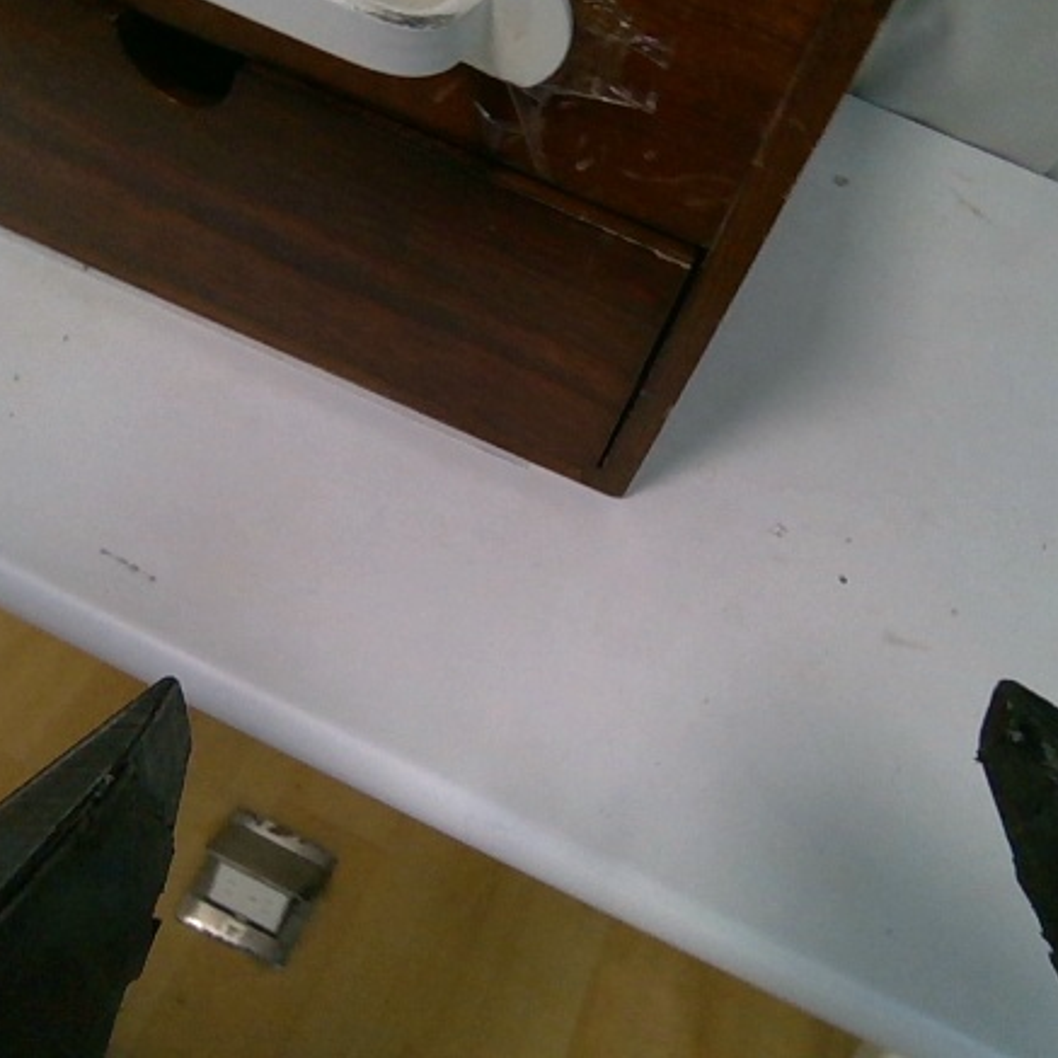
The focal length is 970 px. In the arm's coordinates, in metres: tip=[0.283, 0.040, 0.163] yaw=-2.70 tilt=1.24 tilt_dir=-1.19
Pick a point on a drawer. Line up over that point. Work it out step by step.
Drawer: pixel (729, 42)
Going straight down, the gripper lands at: (382, 1056)
Error right in the image ~ 0.048 m
Error up in the image ~ 0.171 m
Image right, in the arm's axes = (cos(yaw), sin(yaw)) = (cos(-2.70), sin(-2.70)) = (-0.904, -0.427)
Image up, in the arm's axes = (-sin(yaw), cos(yaw)) = (0.427, -0.904)
Move = error right * image right + error up * image up = 0.048 * (-0.904, -0.427) + 0.171 * (0.427, -0.904) = (0.030, -0.175) m
New position = tip + move = (0.283, 0.040) + (0.030, -0.175) = (0.313, -0.135) m
Length of the move = sqrt(0.030**2 + (-0.175)**2) = 0.178 m
Lined up before moving (within 0.02 m)? 0.178 >= 0.02, so no
